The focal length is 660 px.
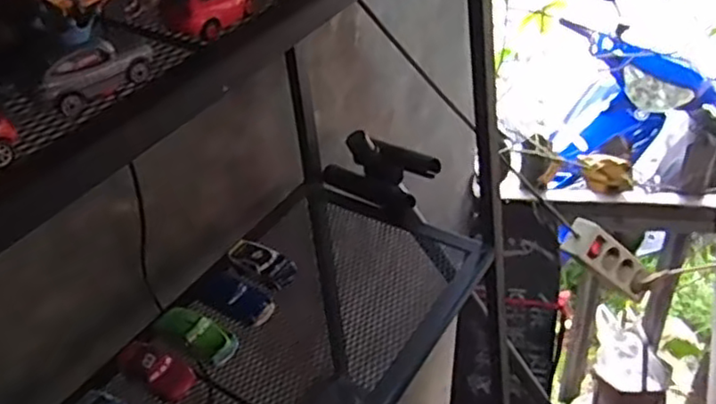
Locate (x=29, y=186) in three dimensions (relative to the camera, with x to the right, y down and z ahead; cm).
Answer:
(-13.4, -0.6, 26.9)

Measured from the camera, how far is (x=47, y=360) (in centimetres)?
61.4

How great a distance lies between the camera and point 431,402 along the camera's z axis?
1.472 metres

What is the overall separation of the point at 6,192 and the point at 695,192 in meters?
1.325

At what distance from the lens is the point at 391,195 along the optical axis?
758 millimetres

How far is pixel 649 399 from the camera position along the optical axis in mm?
1493

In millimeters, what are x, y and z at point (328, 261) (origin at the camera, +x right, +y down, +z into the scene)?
(-41, 82, 912)

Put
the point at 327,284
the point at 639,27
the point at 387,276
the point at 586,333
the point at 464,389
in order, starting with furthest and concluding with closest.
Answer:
the point at 639,27 → the point at 586,333 → the point at 464,389 → the point at 387,276 → the point at 327,284

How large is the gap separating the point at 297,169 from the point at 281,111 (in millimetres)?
81

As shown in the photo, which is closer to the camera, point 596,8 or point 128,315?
point 128,315

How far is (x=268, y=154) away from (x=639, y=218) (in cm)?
89.0

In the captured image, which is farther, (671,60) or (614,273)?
(671,60)

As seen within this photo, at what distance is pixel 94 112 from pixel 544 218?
3.770 feet

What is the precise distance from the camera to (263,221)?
2.702 feet

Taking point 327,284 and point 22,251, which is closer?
point 22,251

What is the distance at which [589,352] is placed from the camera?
5.374 ft

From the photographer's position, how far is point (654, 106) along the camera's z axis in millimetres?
2125

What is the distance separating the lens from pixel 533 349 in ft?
4.692

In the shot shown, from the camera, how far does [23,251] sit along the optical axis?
56.6 cm

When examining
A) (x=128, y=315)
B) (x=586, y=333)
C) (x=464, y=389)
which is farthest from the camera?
(x=586, y=333)

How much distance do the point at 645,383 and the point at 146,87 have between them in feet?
4.816

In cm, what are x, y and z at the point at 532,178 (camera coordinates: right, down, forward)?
(34.2, -4.6, 129.9)

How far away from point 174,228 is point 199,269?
7.8cm
